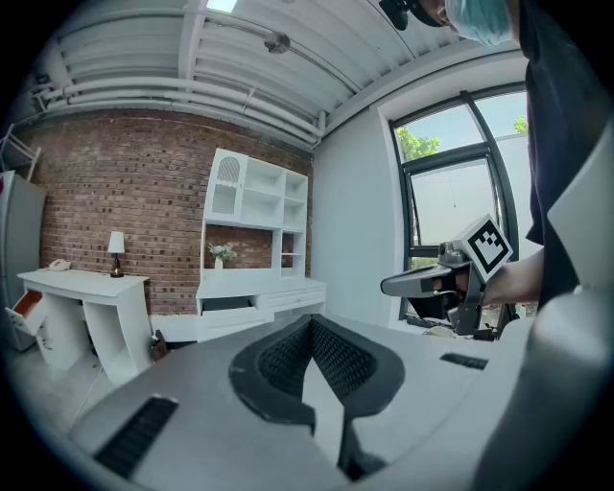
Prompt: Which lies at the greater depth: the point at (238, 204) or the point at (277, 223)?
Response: point at (277, 223)

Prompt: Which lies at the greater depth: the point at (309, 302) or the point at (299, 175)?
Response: point at (299, 175)

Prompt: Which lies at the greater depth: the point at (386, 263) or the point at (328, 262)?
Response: point at (328, 262)

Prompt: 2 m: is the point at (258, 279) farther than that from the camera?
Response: No.

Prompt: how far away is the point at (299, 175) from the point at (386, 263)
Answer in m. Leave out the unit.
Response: 1.31

